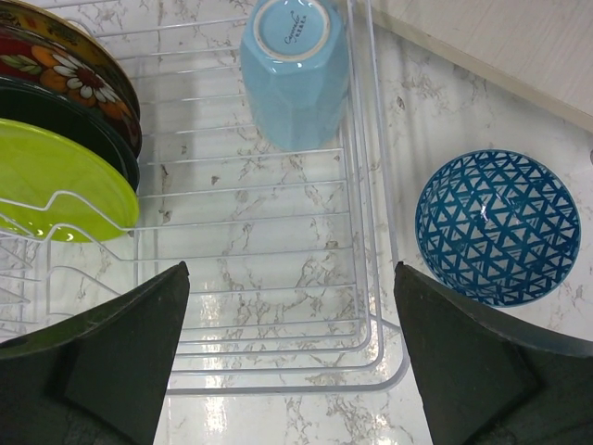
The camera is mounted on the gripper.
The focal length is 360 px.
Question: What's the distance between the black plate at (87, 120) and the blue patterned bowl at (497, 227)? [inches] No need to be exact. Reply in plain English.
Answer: Taking depth into account, the black plate at (87, 120) and the blue patterned bowl at (497, 227) are 13 inches apart.

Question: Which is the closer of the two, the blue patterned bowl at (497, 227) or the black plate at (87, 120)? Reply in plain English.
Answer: From the camera's viewpoint, the closer of the blue patterned bowl at (497, 227) and the black plate at (87, 120) is the black plate.

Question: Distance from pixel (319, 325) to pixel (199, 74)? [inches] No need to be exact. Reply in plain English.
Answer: The actual distance between pixel (199, 74) and pixel (319, 325) is close to 11 inches.

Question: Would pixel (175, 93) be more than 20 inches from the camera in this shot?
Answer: nope

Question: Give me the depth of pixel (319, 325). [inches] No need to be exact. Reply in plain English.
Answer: The camera sees pixel (319, 325) at a depth of 13 inches.

